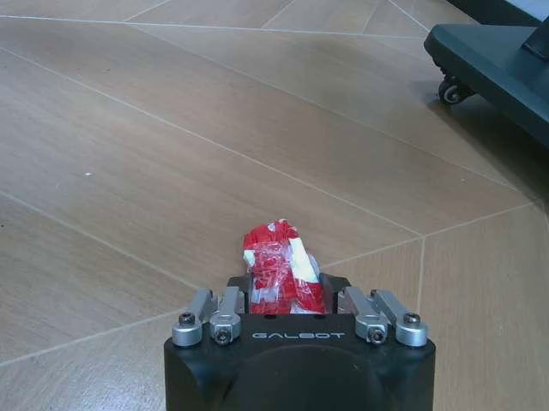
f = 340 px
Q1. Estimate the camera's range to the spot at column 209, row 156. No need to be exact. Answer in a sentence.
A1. It's 32 centimeters away.

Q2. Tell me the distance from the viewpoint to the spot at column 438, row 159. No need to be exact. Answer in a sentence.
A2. I'd estimate 40 centimeters.

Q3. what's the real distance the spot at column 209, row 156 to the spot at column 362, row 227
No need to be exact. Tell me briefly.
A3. Best guess: 16 centimeters.

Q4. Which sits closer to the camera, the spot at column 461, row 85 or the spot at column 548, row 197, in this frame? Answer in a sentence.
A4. The spot at column 548, row 197 is nearer the lens.

